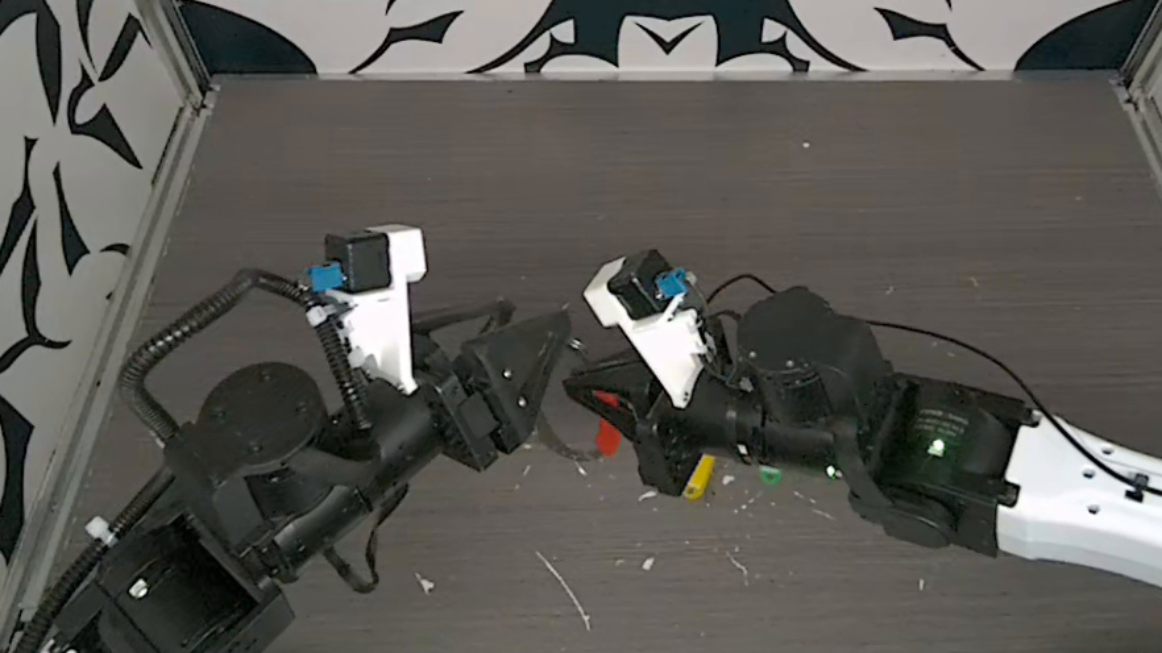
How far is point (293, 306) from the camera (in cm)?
53.0
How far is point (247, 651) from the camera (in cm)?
49.3
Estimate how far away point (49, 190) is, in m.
0.99
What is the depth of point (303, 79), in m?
1.27
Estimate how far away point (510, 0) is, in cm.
118.9
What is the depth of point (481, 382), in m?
0.57
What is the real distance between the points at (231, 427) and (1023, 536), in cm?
39.3
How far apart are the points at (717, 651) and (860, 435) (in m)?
0.39
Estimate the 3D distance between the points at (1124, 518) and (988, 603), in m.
0.42
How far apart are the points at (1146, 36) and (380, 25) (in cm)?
93.7
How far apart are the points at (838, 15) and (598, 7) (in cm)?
29.1
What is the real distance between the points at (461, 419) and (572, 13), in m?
0.74
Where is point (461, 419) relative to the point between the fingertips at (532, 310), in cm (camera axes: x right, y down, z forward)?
-3.1, 4.9, -8.9
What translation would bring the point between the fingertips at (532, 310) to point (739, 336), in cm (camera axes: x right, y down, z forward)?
12.0, 0.1, -10.3
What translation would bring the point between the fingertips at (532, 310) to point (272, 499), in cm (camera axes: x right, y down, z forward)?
-10.8, 6.8, -16.5
